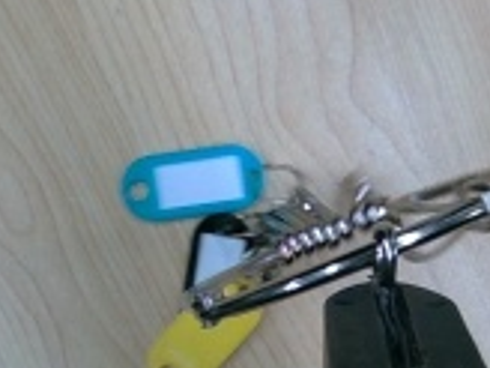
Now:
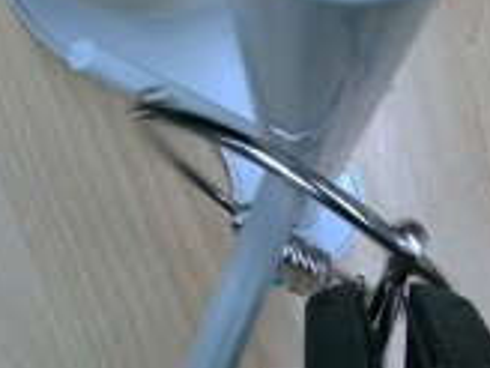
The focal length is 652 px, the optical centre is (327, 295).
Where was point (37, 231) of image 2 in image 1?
out of view
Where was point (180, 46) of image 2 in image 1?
out of view
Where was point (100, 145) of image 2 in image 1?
out of view
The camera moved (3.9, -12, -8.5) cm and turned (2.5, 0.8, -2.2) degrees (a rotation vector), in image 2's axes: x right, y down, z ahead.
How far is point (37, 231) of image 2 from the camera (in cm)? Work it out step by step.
Match in image 1: out of view, so can't triangulate
Estimated depth ~ 29.3 cm
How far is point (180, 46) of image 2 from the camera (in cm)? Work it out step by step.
Match in image 1: out of view, so can't triangulate
Estimated depth ~ 28.6 cm
